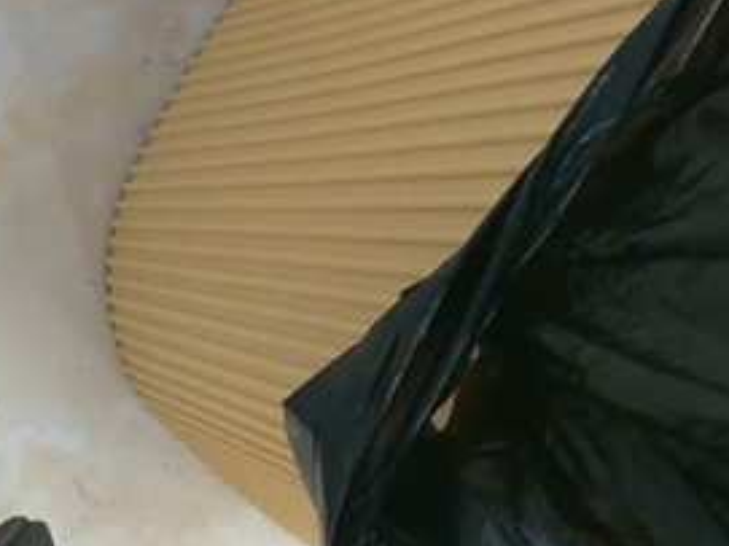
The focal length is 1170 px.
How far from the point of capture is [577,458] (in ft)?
0.48

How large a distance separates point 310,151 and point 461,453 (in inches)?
3.66

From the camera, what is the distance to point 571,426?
0.485 feet

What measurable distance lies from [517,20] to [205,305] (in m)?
0.09

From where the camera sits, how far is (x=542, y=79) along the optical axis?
194 mm

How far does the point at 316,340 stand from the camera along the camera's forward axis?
0.21 meters

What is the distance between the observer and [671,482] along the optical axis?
13.6cm

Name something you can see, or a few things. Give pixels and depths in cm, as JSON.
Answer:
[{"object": "ribbed bin wall", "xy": [396, 103], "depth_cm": 22.0}]

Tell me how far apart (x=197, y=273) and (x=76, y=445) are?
6.5 centimetres

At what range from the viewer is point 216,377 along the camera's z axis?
0.24m

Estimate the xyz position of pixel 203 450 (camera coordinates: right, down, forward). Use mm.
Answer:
(-39, 42, 271)

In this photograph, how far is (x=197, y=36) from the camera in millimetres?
297

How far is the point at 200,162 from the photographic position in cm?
26.4

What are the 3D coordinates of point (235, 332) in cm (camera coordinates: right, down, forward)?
(-2.7, 1.2, 23.6)

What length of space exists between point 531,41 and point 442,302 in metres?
0.07
